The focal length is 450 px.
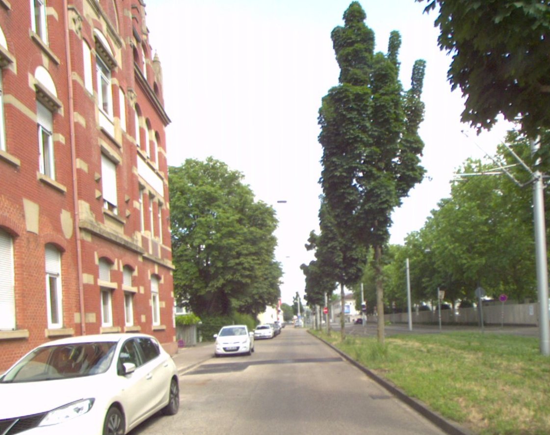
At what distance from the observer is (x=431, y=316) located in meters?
61.5

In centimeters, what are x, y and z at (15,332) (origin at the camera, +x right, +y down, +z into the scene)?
(-616, 273, 1063)

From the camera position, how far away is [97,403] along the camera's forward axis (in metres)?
4.88

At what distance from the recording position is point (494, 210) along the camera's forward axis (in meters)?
39.5

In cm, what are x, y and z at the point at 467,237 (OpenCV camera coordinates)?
(2036, 205, 4697)

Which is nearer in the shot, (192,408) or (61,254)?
(192,408)

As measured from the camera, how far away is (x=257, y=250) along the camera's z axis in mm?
40075

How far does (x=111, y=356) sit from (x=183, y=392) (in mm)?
5430

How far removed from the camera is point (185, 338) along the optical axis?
1202 inches

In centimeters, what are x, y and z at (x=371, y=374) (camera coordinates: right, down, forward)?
(262, 417, 1142)

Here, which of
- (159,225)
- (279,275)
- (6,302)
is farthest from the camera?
(279,275)

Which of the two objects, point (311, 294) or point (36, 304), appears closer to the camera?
point (36, 304)

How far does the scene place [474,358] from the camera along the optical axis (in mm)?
13409

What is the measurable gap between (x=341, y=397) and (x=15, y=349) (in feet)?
25.1

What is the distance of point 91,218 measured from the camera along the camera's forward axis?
1510 cm

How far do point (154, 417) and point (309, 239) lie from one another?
28334mm

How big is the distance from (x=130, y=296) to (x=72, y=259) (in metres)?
4.63

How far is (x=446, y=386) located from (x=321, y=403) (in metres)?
2.85

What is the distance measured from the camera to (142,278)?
62.6 feet

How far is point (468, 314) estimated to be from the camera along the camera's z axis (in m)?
47.9

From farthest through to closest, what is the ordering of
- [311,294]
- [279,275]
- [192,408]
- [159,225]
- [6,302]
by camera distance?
[279,275]
[311,294]
[159,225]
[6,302]
[192,408]

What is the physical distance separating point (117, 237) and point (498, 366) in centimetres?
1349

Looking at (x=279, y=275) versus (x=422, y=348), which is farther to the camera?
(x=279, y=275)
